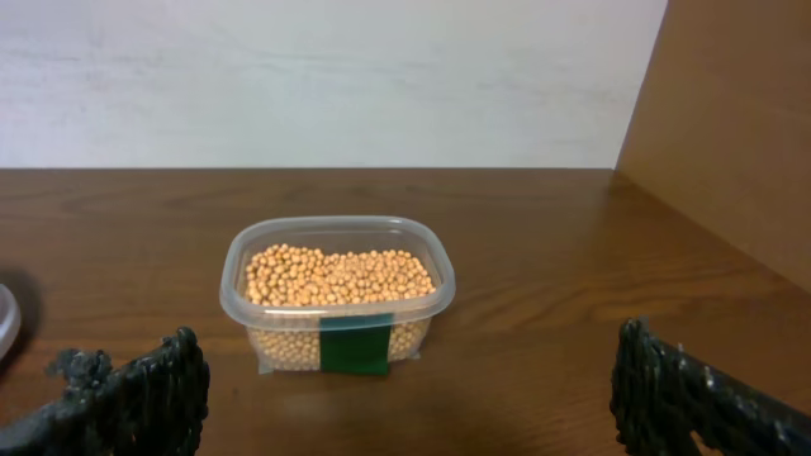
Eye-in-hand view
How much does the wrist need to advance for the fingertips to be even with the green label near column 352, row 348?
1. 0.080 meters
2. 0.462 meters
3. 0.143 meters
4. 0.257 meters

3.

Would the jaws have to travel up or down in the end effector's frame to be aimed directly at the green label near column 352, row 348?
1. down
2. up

1.

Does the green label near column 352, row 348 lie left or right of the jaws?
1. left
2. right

1.

